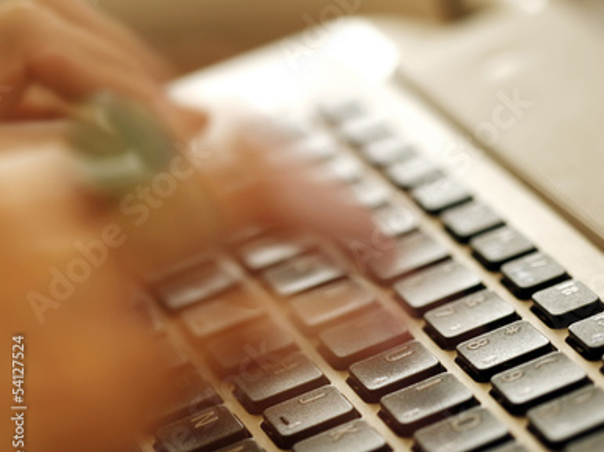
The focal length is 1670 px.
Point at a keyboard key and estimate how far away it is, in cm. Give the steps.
Location: (537, 382)
Endpoints: (496, 394), (581, 369)
Apparent size = √((581 - 496)² + (394 - 369)²) = 89 px
Real size ≈ 1.5 cm
Depth = focal length × real size / apparent size = 1670 × 1.5 / 89 = 28.1 cm
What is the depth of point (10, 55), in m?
0.33
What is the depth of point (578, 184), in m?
0.33
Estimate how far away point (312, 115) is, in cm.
35.2
